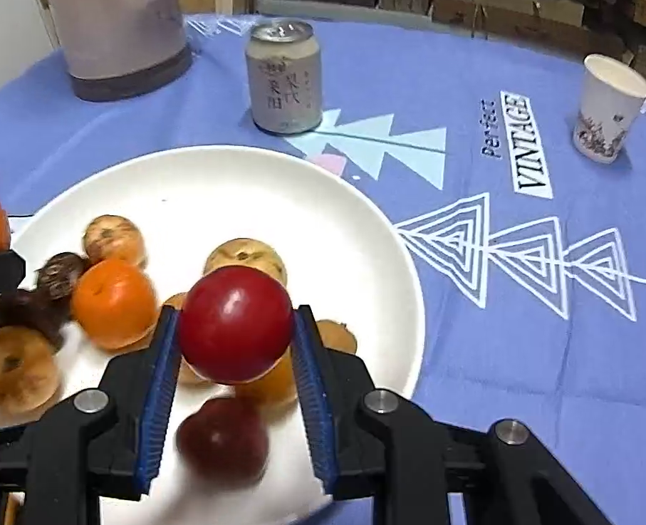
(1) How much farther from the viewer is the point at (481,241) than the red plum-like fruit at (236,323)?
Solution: ~18.5 cm.
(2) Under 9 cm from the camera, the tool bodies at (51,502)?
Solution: Yes.
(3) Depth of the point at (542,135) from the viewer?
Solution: ~38.1 cm.
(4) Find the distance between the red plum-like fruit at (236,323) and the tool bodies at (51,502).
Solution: ~6.8 cm.
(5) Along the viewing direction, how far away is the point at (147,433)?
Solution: ~7.1 cm.
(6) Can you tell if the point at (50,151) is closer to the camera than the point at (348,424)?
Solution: No.
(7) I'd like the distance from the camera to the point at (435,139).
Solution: ~37.2 cm.
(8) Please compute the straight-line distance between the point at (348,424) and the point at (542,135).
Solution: ~39.9 cm.
